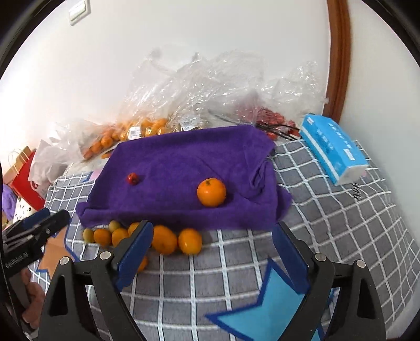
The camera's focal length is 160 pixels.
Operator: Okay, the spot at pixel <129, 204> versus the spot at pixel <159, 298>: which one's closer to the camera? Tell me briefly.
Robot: Should be the spot at pixel <159, 298>.
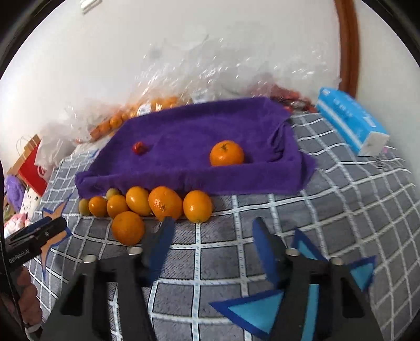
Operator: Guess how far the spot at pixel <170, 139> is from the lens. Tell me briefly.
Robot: Estimated at 11.5 in.
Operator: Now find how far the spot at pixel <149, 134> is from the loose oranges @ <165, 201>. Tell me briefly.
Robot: The distance is about 8.7 in.
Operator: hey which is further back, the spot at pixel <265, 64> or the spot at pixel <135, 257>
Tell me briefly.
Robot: That's the spot at pixel <265, 64>.
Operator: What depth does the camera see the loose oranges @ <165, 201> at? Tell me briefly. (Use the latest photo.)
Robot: Maybe 6.3 in.
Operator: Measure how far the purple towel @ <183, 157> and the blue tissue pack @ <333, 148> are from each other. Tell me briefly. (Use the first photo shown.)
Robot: Around 11.6 in, point to point.
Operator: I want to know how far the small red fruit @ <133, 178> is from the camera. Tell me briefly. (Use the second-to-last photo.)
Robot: Somewhere near 11.3 in.
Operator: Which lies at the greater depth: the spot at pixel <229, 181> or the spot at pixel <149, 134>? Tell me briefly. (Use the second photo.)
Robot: Farther: the spot at pixel <149, 134>
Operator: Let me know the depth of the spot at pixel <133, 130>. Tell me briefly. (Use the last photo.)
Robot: The depth is 12.8 in.
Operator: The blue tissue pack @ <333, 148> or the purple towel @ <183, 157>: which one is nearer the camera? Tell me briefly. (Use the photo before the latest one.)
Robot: The blue tissue pack is closer.
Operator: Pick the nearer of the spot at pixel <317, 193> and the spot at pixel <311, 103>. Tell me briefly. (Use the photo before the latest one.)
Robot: The spot at pixel <317, 193>.
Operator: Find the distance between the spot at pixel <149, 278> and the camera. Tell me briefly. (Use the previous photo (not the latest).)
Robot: Roughly 7.0 in from the viewpoint.
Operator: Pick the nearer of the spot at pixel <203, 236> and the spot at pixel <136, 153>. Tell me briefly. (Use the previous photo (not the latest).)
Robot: The spot at pixel <203, 236>, it seems.
